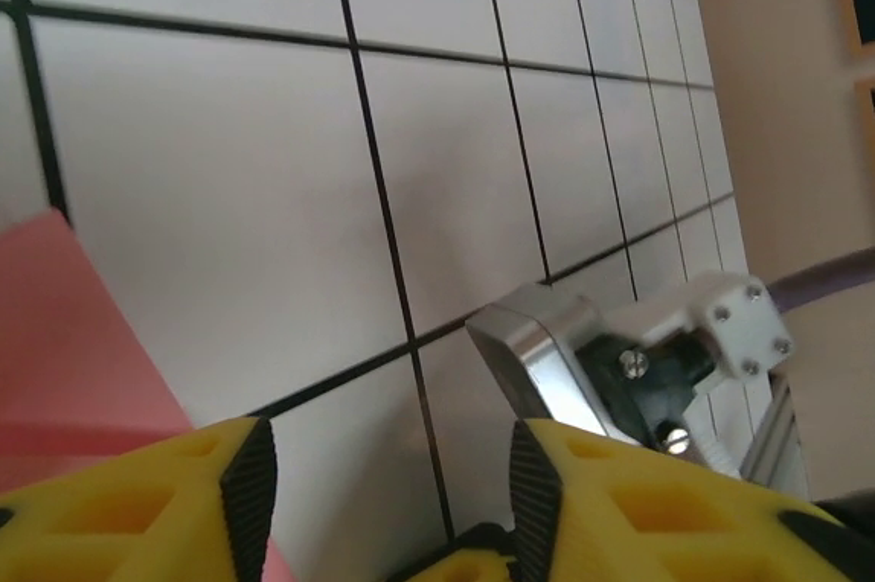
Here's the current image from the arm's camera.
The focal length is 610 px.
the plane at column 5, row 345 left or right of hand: left
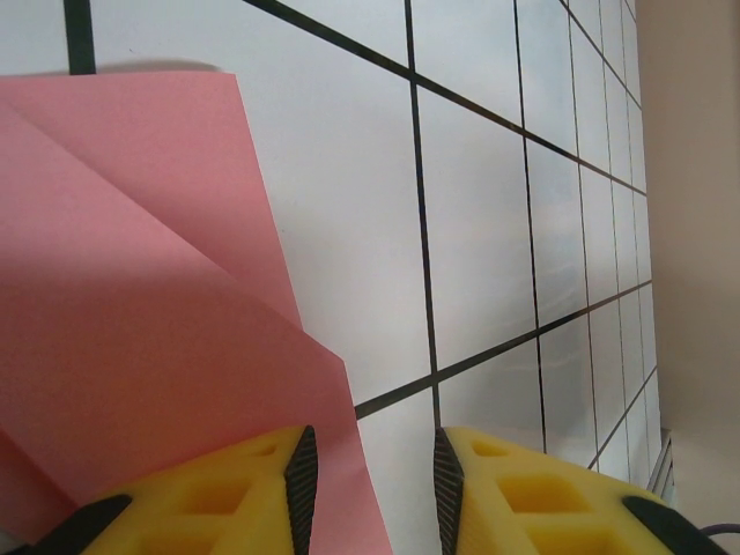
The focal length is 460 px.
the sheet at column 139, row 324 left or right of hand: left
